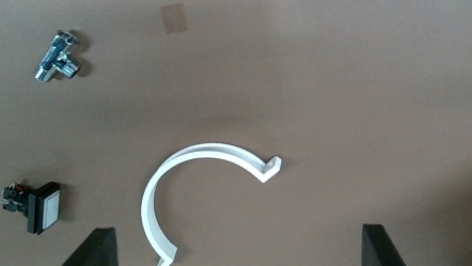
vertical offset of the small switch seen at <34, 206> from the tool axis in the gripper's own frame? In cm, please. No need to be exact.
For the arm to point straight at the small switch seen at <34, 206>, its up/down shift in gripper coordinates is 11 cm down.

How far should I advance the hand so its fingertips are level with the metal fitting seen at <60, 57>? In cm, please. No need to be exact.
It's 27 cm.

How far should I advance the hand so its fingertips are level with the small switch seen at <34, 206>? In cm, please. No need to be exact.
It's 28 cm.

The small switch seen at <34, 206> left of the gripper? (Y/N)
Y.

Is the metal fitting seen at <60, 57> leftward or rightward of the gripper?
For the metal fitting seen at <60, 57>, it's left.

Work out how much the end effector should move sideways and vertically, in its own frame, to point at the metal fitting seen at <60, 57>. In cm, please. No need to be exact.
Move the gripper 21 cm to the left and 6 cm up.

